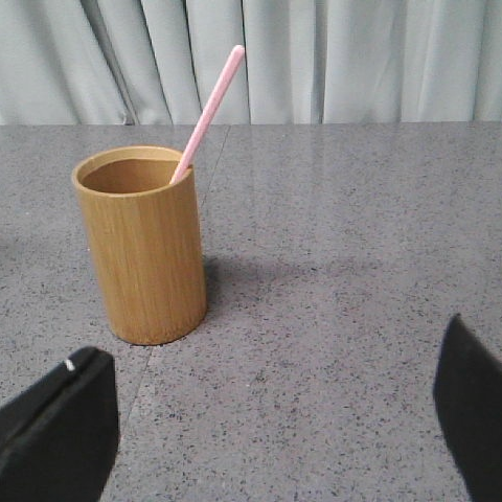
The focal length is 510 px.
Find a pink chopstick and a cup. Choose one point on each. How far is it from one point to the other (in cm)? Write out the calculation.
Pink chopstick: pixel (236, 54), depth ≈ 31.4 cm
Cup: pixel (141, 219), depth ≈ 33.5 cm
Gap across the image ≈ 11.7 cm
Depth gap = 33.5 − 31.4 = 2.1 cm
Total distance = √(gap across the image² + depth gap²) = √(11.7² + 2.1²) = 11.9 cm
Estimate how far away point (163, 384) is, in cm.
36.4
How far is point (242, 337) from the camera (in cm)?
40.0
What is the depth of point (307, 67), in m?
0.737
